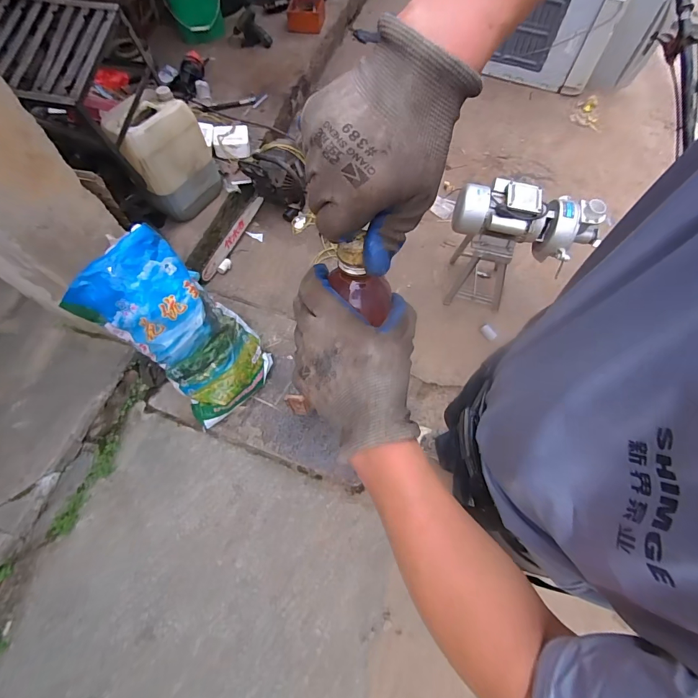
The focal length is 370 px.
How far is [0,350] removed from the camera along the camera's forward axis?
1.280 metres

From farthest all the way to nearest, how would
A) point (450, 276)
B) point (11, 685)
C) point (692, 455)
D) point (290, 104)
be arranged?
point (290, 104) > point (450, 276) > point (11, 685) > point (692, 455)

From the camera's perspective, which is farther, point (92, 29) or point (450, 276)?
point (450, 276)

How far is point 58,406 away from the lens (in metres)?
1.188

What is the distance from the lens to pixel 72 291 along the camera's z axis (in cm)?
102.5

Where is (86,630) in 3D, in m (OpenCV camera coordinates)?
(-0.708, 0.756, 1.058)

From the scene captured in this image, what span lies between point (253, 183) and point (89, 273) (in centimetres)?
82.8

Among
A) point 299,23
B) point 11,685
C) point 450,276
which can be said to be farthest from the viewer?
point 299,23

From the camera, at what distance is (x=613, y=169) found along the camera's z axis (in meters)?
1.908

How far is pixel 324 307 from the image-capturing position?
272 mm

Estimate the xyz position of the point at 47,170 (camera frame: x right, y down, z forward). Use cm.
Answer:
(-69.9, -41.8, 85.4)

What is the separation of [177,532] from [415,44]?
1315 mm

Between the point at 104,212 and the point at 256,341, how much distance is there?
58.9 cm

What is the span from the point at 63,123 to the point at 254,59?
1.097 m

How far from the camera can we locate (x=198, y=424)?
1286 mm

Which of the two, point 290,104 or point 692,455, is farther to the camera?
point 290,104

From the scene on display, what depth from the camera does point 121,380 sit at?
4.139 ft

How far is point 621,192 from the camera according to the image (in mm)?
1823

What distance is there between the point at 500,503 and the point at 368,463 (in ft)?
0.706

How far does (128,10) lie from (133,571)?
2680 millimetres

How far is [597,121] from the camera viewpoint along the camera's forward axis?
2.000 meters

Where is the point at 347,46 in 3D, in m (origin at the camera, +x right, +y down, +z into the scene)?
(-0.005, -1.882, 2.200)

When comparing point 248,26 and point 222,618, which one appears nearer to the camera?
point 222,618
